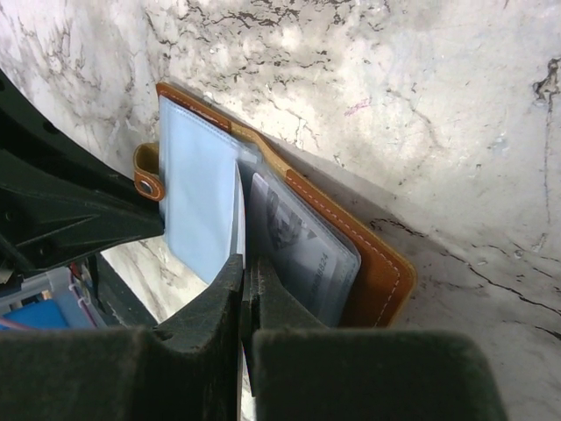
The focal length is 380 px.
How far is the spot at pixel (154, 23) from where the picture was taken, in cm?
Close to 19.0 cm.

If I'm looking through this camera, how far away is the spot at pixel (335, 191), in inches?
It's 5.4 in away.

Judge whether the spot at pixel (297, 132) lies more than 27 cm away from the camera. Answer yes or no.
no

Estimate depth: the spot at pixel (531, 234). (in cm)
Looks like 9.5 cm.

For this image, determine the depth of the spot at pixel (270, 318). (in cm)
8.1 cm, roughly.

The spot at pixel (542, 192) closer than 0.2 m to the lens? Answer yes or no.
yes

